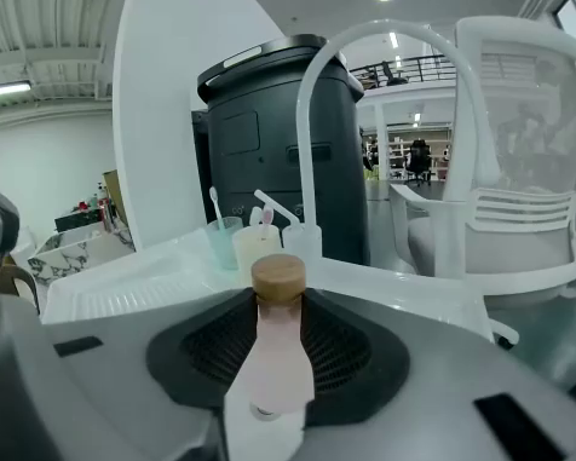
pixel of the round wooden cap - [280, 278]
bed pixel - bed not visible
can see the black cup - no
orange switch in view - no
